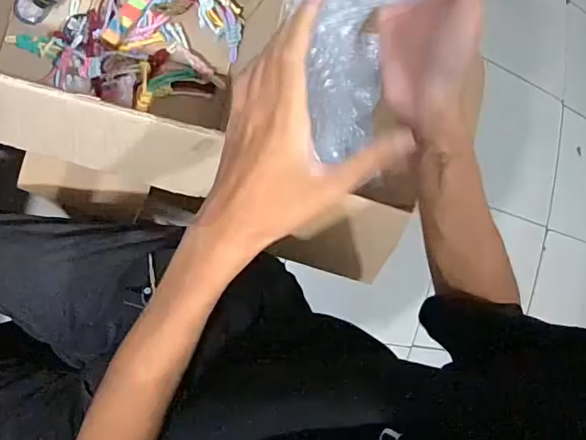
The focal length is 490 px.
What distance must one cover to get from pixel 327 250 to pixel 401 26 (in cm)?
34.3

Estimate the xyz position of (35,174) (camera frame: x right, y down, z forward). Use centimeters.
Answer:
(-32.2, -5.0, 55.6)

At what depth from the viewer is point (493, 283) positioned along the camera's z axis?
37.7cm

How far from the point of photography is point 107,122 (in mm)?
412

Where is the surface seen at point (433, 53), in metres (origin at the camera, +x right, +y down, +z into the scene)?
(0.093, -0.104, 0.296)

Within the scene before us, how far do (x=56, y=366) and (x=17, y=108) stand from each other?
29.6 cm

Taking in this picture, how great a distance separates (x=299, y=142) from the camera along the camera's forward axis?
11.28 inches

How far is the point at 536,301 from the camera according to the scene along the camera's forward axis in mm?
1367

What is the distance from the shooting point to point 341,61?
1.066 ft

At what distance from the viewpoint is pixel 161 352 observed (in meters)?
0.319

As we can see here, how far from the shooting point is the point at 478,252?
0.365m

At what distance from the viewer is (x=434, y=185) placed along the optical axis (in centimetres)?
34.5

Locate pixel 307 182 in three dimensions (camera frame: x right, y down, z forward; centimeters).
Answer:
(0.9, -2.3, 29.9)

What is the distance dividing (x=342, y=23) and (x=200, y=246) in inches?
6.95

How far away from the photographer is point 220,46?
0.607 metres
